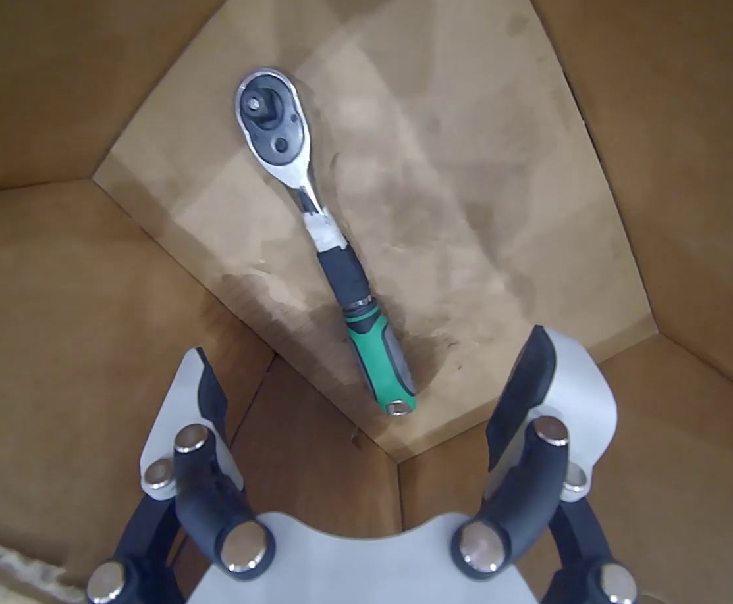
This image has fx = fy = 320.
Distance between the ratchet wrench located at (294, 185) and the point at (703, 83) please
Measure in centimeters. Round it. They're about 15 cm apart.
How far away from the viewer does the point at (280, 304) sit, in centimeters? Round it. 20 cm or so.
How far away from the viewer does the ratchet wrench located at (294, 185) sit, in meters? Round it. Looks like 0.15 m.
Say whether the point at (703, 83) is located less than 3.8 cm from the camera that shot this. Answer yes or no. no
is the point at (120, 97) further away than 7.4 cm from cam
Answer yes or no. yes
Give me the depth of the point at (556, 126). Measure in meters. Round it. Depth: 0.16 m.
